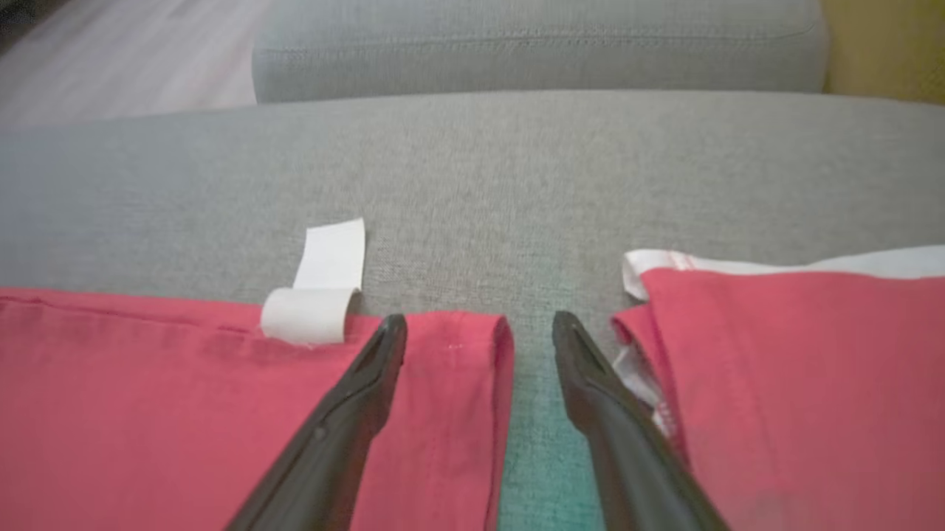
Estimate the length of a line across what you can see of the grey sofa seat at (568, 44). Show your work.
Actual size ≈ 51.5 cm
Opposite edges: (253, 51), (827, 40)
Size in the image = √((827 - 253)² + (51 - 40)²) = 574 px
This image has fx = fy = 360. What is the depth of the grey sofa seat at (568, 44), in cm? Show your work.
Depth = focal length · actual size / size in the image = 360 · 51.5 / 574 = 32.3 cm
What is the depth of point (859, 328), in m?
0.09
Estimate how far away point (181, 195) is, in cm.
18.0
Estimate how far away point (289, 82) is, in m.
0.35
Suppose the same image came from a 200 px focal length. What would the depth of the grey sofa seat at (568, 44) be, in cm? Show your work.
Depth = focal length · actual size / size in the image = 200 · 51.5 / 574 = 17.9 cm
